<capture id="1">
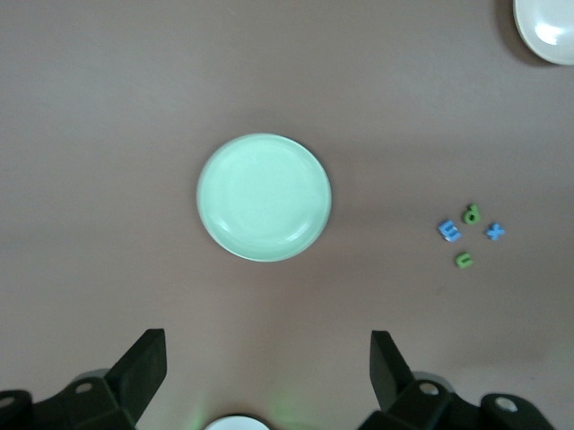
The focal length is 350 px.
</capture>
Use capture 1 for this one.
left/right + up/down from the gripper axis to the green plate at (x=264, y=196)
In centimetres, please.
left by 3.1, up by 6.3
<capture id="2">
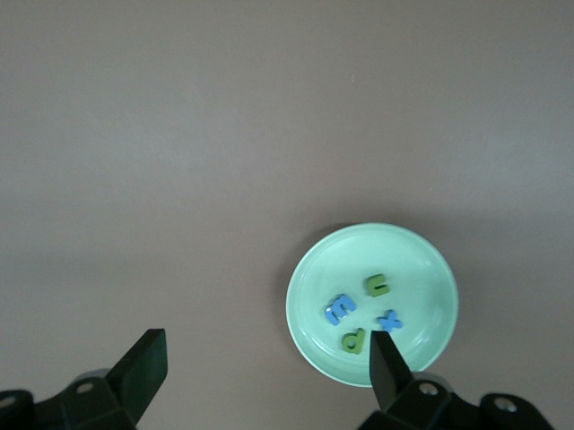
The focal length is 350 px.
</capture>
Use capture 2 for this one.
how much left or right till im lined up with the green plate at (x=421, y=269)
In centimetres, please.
right by 17.1
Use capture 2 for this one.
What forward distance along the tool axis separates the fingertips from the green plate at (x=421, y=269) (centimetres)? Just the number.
25.9
